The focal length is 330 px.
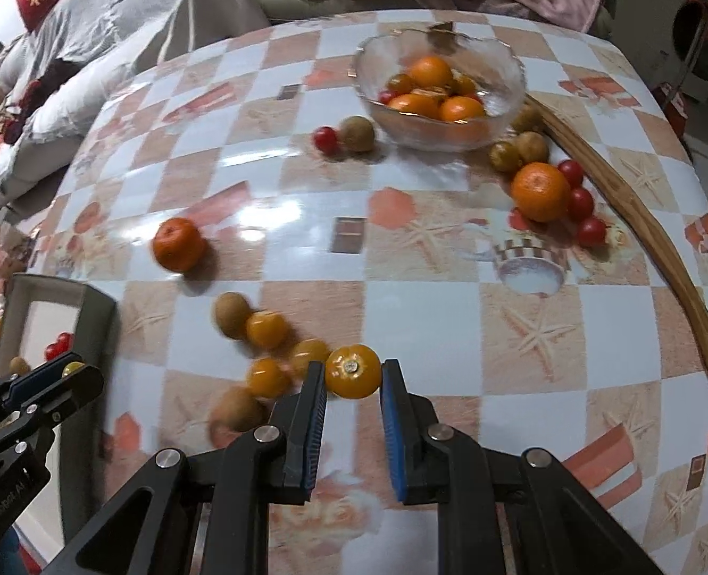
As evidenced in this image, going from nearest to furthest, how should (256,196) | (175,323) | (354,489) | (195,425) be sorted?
1. (354,489)
2. (195,425)
3. (175,323)
4. (256,196)

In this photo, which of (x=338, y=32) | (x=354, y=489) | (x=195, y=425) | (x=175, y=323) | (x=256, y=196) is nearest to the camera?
(x=354, y=489)

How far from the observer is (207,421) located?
0.568ft

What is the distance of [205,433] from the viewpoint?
17.0 cm

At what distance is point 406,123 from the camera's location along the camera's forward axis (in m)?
0.174

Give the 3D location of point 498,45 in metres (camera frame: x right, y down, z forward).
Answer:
(0.109, -0.182, 0.179)

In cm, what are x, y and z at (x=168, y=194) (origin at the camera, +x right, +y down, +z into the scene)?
(-16.2, -8.1, 24.5)

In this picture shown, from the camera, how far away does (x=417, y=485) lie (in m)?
0.060

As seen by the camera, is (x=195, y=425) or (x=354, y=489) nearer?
(x=354, y=489)

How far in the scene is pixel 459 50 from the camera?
206 mm

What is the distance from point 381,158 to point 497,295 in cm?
12.2

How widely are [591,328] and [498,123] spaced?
5.29 inches

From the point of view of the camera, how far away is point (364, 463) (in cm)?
15.3

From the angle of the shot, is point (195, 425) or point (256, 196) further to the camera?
point (256, 196)

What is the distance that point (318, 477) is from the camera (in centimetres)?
15.3

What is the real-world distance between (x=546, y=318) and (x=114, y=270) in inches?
12.81

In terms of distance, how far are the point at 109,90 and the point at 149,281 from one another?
3.723 feet

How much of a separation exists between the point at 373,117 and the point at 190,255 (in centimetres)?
15.2

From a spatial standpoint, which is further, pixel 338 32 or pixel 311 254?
pixel 338 32

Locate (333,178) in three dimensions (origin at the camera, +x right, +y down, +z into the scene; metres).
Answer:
(-0.014, -0.075, 0.217)

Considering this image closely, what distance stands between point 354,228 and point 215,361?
12.0cm

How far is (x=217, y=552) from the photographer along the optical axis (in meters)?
0.038

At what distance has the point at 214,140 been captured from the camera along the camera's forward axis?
25.8 centimetres
